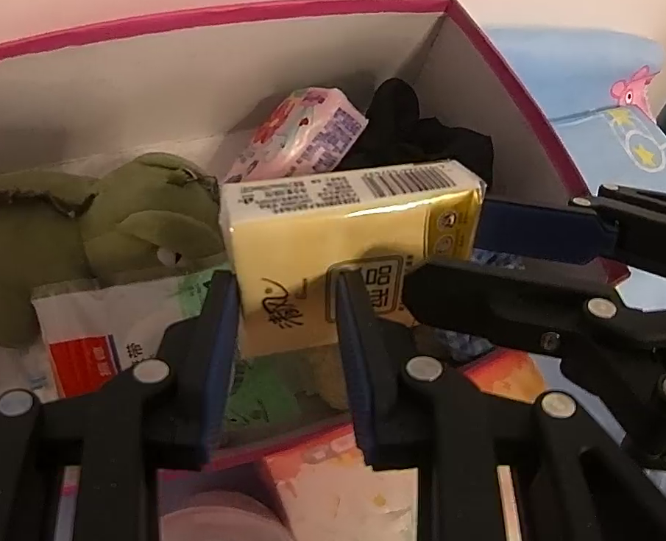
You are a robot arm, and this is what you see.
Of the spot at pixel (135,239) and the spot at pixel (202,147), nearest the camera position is the spot at pixel (135,239).
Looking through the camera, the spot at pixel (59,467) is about 67 millimeters away.
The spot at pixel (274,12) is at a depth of 184 millimeters.
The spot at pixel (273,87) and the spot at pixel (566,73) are 289 millimeters apart.
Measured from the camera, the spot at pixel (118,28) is 158 millimeters away.
